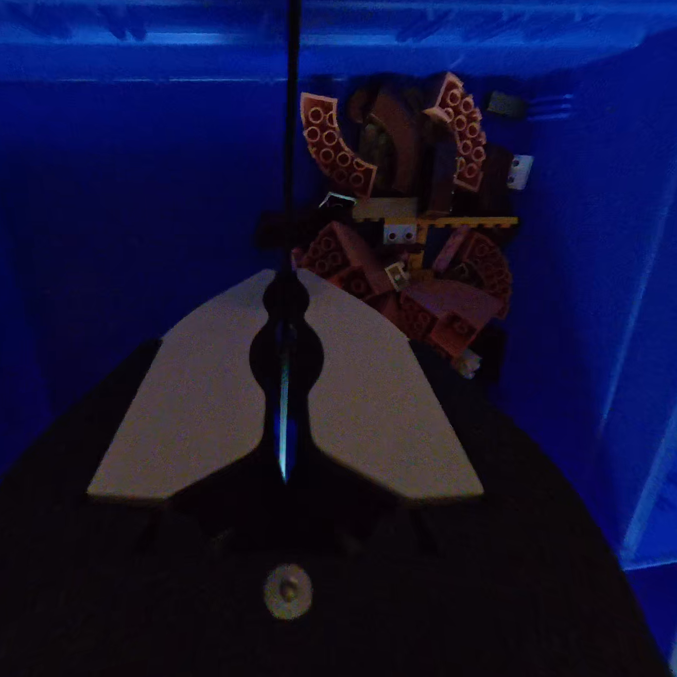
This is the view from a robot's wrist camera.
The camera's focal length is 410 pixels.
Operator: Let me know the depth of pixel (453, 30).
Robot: Approx. 13.4 cm
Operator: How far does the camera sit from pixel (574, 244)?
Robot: Approx. 19.9 cm
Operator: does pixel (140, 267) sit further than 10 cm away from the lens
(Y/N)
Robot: Y
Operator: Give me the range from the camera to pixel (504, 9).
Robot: Approx. 12.0 cm
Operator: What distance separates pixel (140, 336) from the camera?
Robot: Approx. 21.3 cm
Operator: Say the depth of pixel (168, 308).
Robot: Approx. 21.1 cm
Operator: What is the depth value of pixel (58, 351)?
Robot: Approx. 20.5 cm
